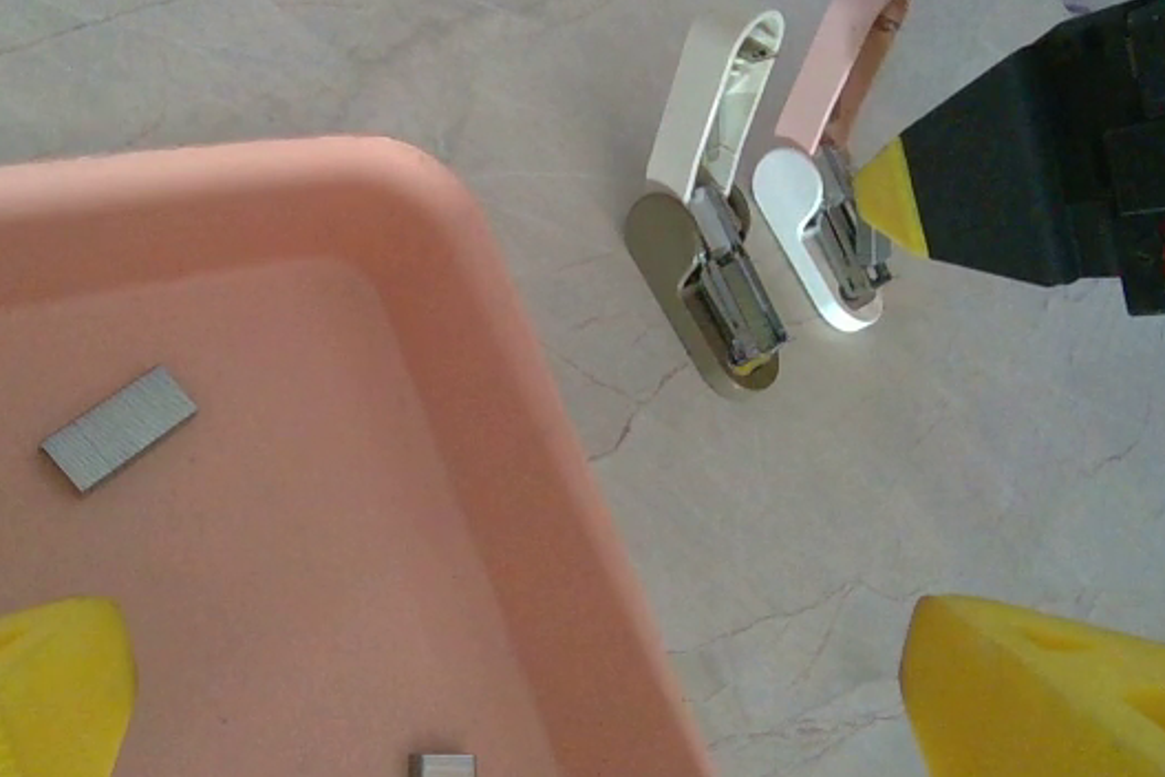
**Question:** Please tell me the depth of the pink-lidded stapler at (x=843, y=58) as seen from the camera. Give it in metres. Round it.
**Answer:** Depth: 0.26 metres.

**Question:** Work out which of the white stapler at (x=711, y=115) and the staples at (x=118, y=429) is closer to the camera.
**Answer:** The staples, it seems.

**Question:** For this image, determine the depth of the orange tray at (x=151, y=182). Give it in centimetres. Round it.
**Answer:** Looks like 15 centimetres.

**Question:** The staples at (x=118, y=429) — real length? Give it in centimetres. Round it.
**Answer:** 3 centimetres end to end.

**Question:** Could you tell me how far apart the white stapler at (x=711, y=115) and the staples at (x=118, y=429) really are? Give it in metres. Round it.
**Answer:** About 0.16 metres, straight-line.

